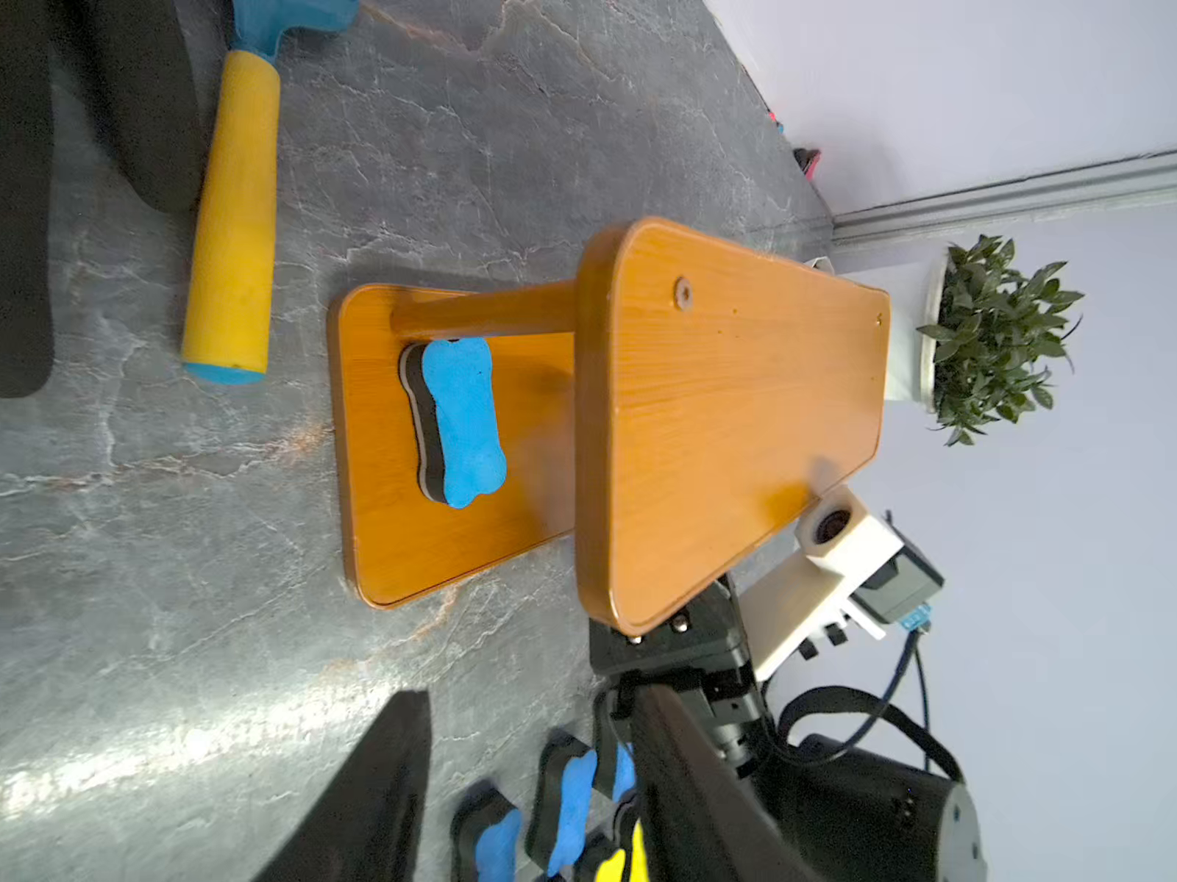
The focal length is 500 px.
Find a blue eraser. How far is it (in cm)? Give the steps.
Position in the image: (446, 369)
Edge pixels: (415, 429), (496, 418)
Apparent span = √((496 - 415)² + (429 - 418)²) = 82 px
Actual span ≈ 3.6 cm
Distance from the camera = focal length × actual span / apparent span = 500 × 3.6 / 82 = 22.0 cm
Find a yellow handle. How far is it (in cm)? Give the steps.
Position in the image: (235, 234)
Edge pixels: (222, 381), (247, 52)
Apparent span = √((247 - 222)² + (381 - 52)²) = 330 px
Actual span ≈ 10.2 cm
Distance from the camera = focal length × actual span / apparent span = 500 × 10.2 / 330 = 15.5 cm
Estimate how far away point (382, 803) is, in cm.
7.3
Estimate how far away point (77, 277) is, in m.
0.151
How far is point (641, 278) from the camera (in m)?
0.137
